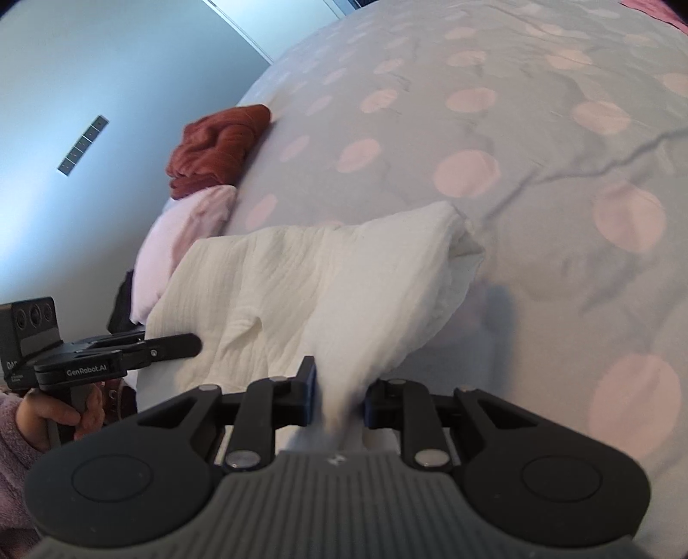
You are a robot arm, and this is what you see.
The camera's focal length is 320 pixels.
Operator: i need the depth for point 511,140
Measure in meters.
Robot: about 0.283 m
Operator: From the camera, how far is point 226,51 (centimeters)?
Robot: about 197.7 cm
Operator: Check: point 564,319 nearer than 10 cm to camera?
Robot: no
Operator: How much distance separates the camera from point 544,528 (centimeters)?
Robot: about 3.3 cm
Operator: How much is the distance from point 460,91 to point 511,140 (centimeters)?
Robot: about 15.2 cm
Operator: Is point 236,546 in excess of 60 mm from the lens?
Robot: no
